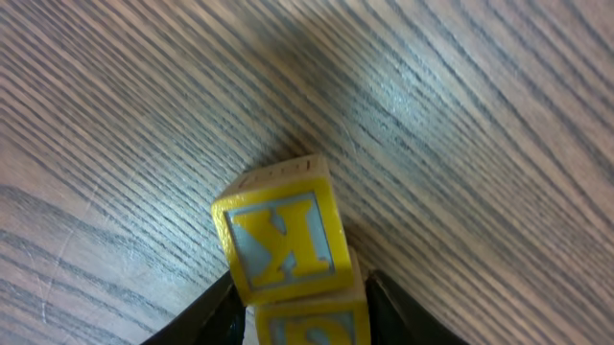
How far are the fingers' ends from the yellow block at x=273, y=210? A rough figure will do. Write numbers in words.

Three centimetres

